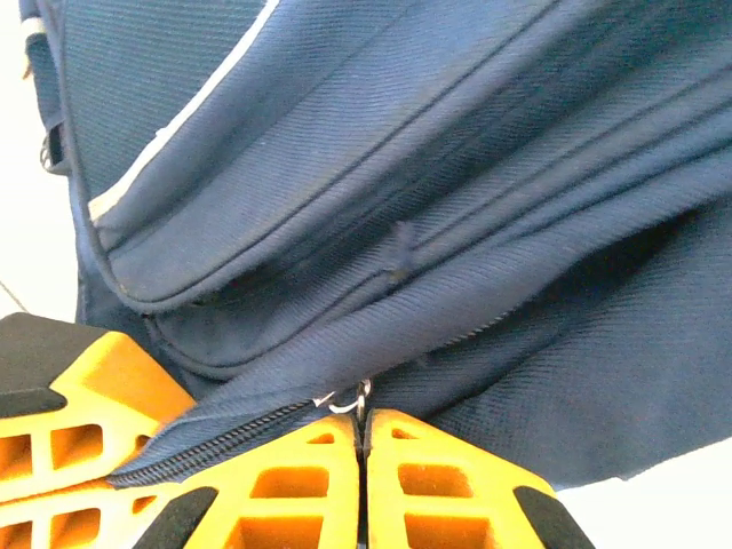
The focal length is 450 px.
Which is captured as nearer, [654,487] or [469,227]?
[469,227]

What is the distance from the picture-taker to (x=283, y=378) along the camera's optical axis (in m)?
0.094

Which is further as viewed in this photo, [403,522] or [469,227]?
[469,227]

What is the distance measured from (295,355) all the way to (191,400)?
0.052 m

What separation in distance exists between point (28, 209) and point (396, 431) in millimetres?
463

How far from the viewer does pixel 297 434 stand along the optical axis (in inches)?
3.15

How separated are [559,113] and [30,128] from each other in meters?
0.454

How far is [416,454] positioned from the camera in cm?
7.2

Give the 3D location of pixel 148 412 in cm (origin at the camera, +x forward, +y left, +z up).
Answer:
(10.9, 5.2, -3.4)

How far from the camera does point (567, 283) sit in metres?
0.104

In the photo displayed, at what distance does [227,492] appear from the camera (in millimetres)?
61

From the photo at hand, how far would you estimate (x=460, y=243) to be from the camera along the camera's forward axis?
0.314 feet

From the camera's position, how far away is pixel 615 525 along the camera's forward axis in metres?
0.147

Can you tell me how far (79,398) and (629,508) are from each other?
16.3 centimetres

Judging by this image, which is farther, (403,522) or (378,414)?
(378,414)

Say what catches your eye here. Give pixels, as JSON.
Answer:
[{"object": "bag", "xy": [434, 206]}]

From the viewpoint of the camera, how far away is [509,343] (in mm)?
105

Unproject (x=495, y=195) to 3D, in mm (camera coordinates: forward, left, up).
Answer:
(92, -27, 16)
